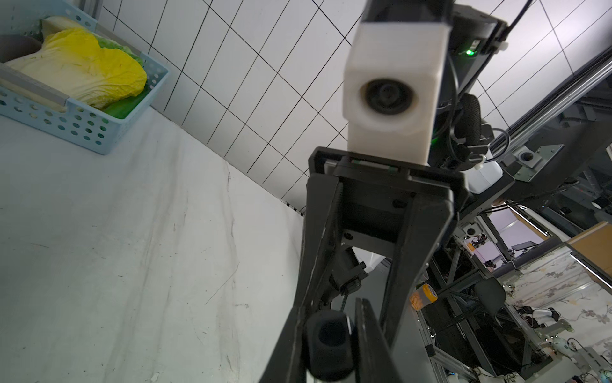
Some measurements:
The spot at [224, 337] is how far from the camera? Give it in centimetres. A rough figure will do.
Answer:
~33 centimetres
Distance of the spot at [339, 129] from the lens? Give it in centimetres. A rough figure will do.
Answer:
~64 centimetres
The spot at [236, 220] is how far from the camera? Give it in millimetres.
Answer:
~493 millimetres
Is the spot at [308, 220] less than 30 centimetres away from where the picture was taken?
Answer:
yes
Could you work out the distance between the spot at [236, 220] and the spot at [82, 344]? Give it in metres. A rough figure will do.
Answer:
~0.29 metres
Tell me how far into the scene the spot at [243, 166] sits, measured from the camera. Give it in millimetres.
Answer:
~701 millimetres
